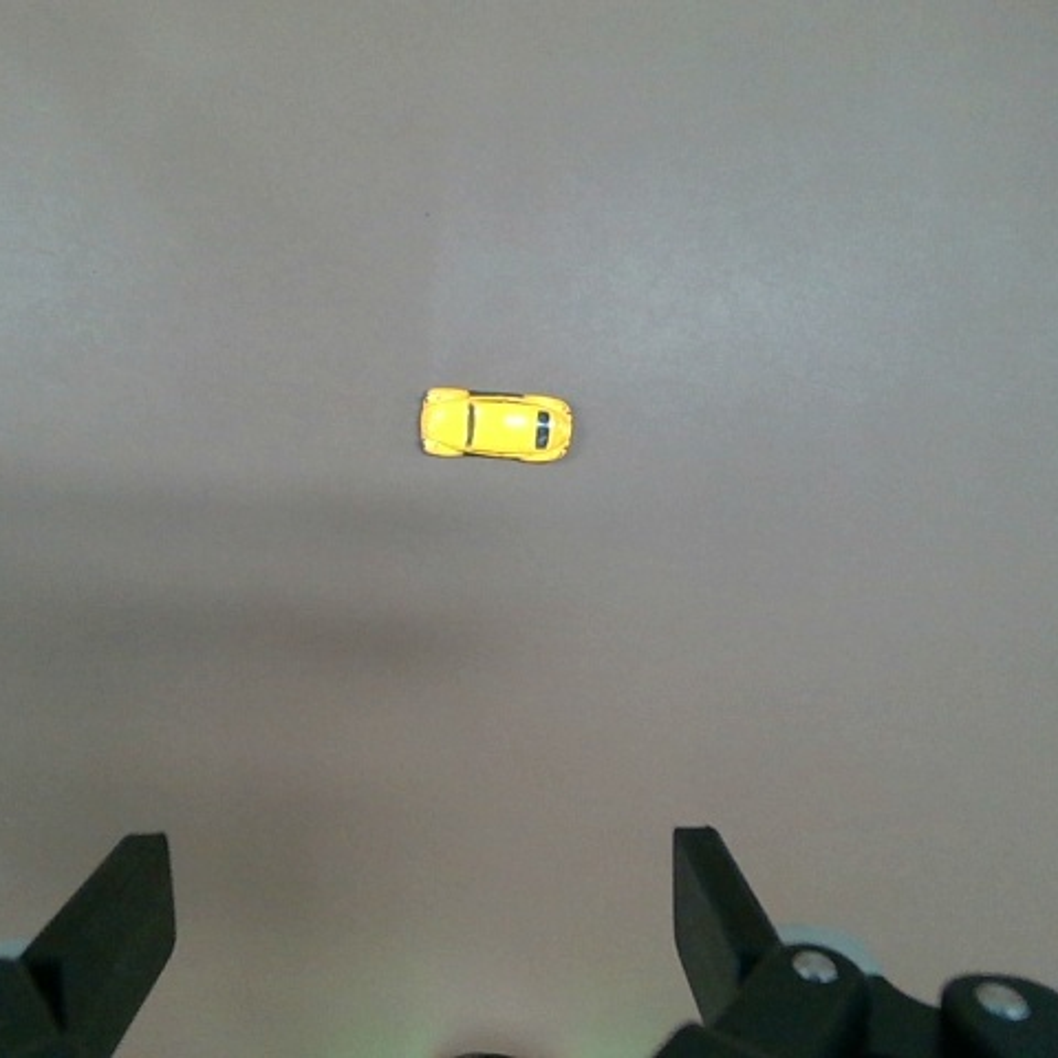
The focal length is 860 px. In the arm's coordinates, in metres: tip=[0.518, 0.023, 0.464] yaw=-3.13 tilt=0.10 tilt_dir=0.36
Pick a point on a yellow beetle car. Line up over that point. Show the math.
Yellow beetle car: pixel (527, 428)
Going straight down, the gripper lands at: (522, 518)
Offset right in the picture ~ 0.005 m
Offset up in the picture ~ 0.066 m
Picture right, in the arm's axes = (cos(yaw), sin(yaw)) = (cos(-3.13), sin(-3.13)) = (-1.000, -0.012)
Picture up, in the arm's axes = (-sin(yaw), cos(yaw)) = (0.012, -1.000)
Move = offset right * picture right + offset up * picture up = 0.005 * (-1.000, -0.012) + 0.066 * (0.012, -1.000) = (-0.004, -0.066) m
New position = tip + move = (0.518, 0.023) + (-0.004, -0.066) = (0.514, -0.043) m
Distance to move = sqrt((-0.004)**2 + (-0.066)**2) = 0.066 m
Already lined up (within 0.02 m)? 0.066 >= 0.02, so no
